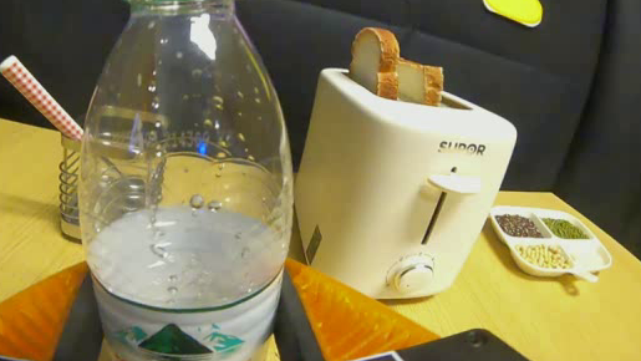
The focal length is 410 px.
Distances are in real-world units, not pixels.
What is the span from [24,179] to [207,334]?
1.096ft

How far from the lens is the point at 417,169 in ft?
0.823

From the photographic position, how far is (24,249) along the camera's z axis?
234 mm

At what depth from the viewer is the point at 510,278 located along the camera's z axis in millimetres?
361

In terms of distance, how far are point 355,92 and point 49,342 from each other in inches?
10.38

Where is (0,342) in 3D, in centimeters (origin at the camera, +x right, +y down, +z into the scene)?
(-7.5, 5.5, 7.4)

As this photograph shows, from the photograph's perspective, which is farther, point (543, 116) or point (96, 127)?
point (543, 116)

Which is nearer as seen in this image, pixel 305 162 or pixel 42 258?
pixel 42 258

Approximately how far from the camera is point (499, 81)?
2.204 feet

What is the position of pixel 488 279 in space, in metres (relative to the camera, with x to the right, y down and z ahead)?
(0.165, 0.113, 0.357)

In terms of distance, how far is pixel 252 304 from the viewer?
109mm

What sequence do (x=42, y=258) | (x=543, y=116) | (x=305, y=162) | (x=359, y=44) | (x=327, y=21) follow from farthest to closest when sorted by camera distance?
1. (x=543, y=116)
2. (x=327, y=21)
3. (x=305, y=162)
4. (x=359, y=44)
5. (x=42, y=258)

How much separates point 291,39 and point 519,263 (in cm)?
43.8

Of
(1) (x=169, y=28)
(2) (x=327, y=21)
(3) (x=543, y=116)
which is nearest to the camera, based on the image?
(1) (x=169, y=28)

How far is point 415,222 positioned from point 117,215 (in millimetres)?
210

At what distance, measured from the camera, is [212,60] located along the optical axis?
9.1 cm

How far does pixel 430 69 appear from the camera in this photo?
12.34 inches

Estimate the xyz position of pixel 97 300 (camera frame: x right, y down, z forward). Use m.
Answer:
(-0.063, 0.046, 0.107)

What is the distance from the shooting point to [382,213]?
26.4 cm

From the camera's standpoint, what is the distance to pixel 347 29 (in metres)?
0.550

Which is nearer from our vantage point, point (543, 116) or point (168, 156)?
point (168, 156)

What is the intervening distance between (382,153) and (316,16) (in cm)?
37.1

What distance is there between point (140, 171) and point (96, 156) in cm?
1.4
